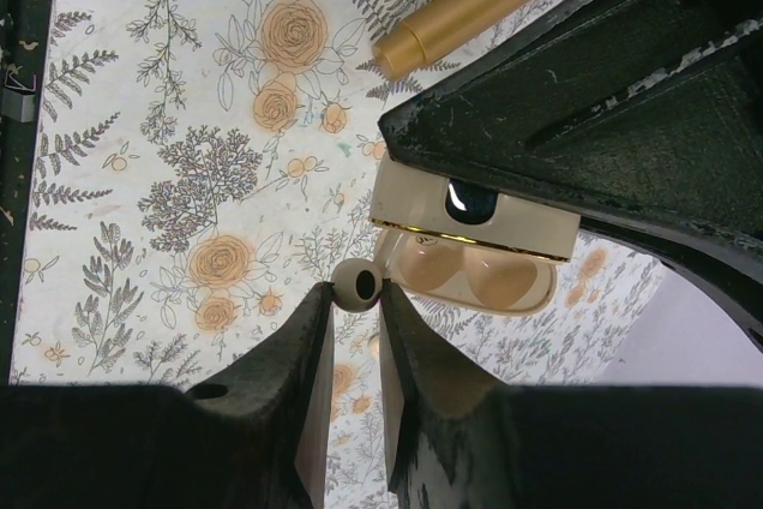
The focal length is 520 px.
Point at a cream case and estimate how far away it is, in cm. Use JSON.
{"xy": [433, 211], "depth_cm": 13.0}
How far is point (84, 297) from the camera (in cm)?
30.0
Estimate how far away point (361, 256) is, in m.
0.390
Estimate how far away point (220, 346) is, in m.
0.367
